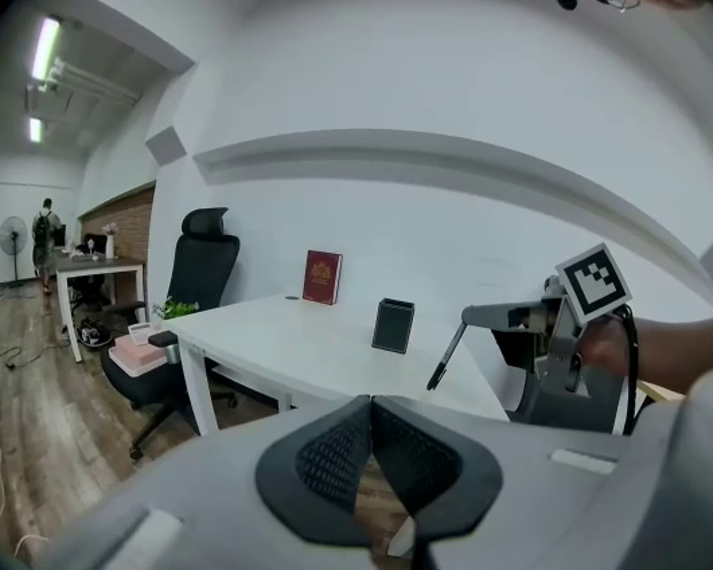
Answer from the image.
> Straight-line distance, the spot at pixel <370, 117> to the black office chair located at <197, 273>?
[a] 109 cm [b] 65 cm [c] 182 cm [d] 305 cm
[a]
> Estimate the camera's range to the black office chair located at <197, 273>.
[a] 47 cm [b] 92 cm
[b]
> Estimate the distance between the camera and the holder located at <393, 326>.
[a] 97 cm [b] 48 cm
[b]
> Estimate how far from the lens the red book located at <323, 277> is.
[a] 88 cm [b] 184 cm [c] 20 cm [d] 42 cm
[a]
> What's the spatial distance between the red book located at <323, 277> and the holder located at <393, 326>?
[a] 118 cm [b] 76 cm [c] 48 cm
[c]
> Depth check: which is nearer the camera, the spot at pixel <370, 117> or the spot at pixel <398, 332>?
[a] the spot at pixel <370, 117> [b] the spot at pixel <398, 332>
[b]
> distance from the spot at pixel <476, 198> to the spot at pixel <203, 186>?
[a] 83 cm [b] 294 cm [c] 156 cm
[c]
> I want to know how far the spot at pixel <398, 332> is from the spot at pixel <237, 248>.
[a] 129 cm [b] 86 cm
[b]
